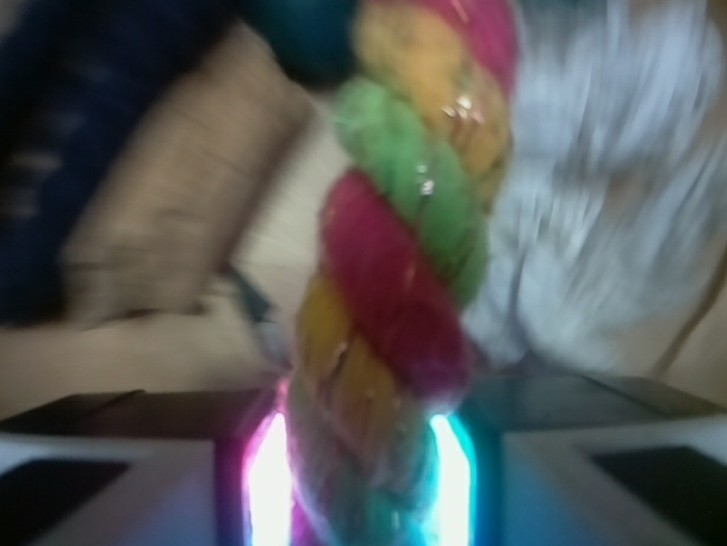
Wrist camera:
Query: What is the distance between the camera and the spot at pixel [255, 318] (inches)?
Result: About 3.6 inches from the camera.
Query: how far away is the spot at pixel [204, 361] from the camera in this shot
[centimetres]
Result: The depth is 9.0 centimetres.
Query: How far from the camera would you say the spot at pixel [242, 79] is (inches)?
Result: Around 3.2 inches.
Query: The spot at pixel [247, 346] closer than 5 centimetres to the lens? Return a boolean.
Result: False
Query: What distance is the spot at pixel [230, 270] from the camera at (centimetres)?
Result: It's about 8.9 centimetres away.
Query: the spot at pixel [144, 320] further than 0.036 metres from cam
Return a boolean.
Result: True
